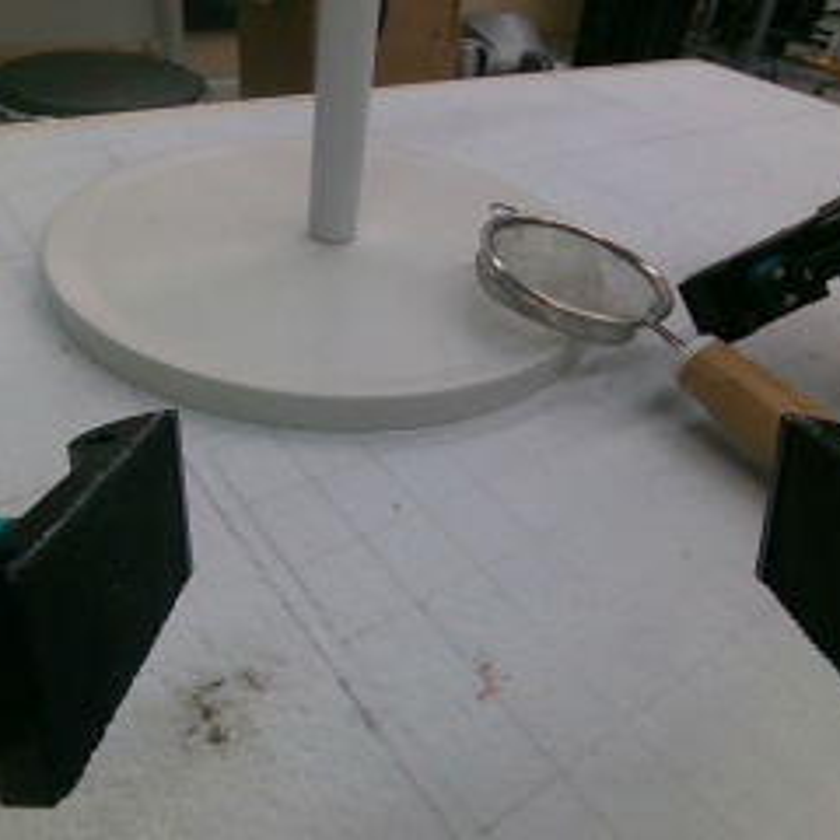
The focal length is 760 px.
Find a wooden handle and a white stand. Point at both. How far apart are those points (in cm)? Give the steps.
Wooden handle: at (733, 386), depth ≈ 22.2 cm
White stand: at (281, 327), depth ≈ 24.3 cm
Offset in the image plane ≈ 13.7 cm
Depth offset = 24.3 − 22.2 = 2.1 cm
Total distance = √(offset in the image plane² + depth offset²) = √(13.7² + 2.1²) = 13.9 cm
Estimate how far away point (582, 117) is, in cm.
49.4
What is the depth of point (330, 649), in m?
0.166
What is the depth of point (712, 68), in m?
0.644
